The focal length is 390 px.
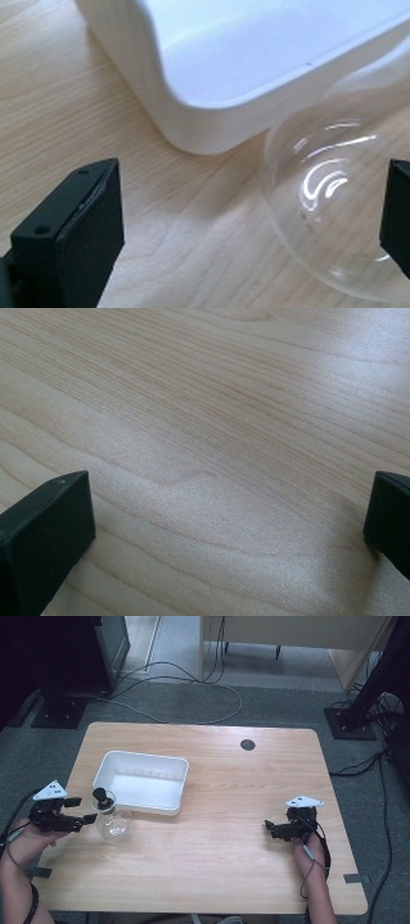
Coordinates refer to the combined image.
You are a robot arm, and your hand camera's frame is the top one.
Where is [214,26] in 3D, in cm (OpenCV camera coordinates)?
(0.6, -7.2, 22.1)

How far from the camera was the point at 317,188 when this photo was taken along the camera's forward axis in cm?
17.8

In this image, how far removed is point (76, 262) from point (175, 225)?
0.322ft

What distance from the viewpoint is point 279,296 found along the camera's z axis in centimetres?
15.5

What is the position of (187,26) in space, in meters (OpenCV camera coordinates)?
(-0.009, -0.071, 0.220)

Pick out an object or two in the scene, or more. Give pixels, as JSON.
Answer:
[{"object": "white tray", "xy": [134, 44]}, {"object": "glass bulb", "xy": [335, 206]}]

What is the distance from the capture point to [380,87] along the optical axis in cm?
20.8

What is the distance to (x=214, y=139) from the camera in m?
0.160

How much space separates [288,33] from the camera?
221 mm

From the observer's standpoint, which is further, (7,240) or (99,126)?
(99,126)

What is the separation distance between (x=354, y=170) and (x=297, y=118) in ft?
0.125

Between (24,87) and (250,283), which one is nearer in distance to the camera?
(250,283)

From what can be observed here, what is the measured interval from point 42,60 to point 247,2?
0.119 m

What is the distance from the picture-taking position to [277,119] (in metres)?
0.179

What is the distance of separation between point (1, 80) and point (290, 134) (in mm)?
148

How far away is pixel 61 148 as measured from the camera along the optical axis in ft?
0.600

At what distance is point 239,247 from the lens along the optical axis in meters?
0.164

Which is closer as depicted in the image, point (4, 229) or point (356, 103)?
point (4, 229)
